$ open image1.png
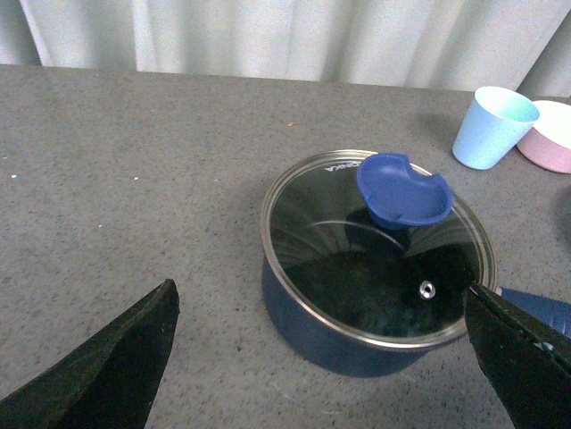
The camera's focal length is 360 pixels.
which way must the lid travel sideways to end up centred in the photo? Left.
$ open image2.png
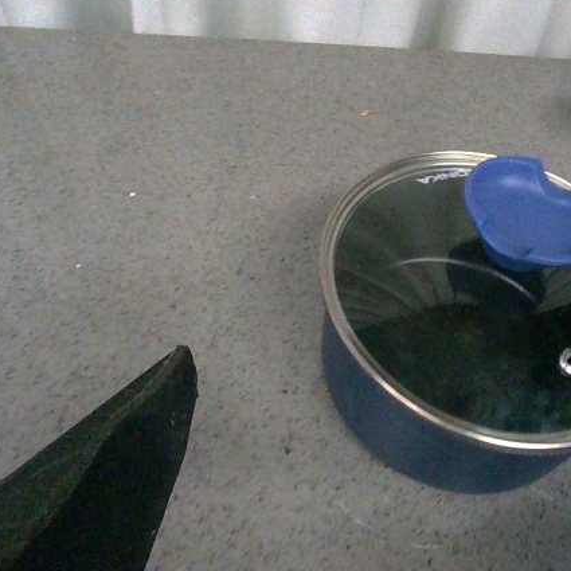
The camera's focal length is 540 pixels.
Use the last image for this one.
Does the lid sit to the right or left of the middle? Right.
